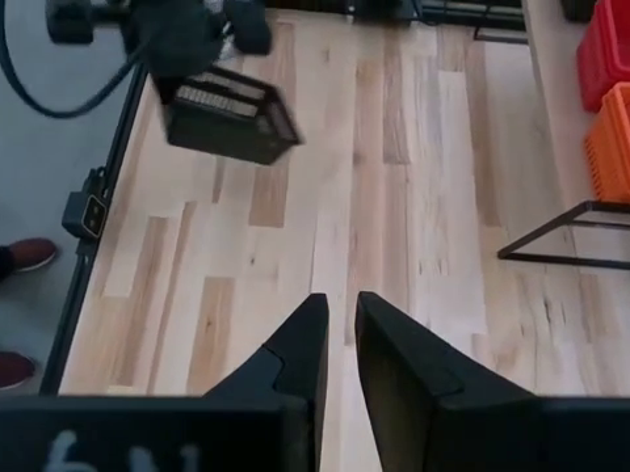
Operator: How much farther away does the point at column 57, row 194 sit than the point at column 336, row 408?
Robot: 101.0 centimeters
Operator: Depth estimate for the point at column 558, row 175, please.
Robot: 44.8 centimeters
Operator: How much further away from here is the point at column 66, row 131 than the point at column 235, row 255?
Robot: 105.2 centimeters
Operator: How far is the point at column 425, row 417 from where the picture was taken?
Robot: 6.1 centimeters
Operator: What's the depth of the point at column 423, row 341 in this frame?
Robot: 7.7 centimeters
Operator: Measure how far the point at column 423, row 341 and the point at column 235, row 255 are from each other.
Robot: 47.9 centimeters
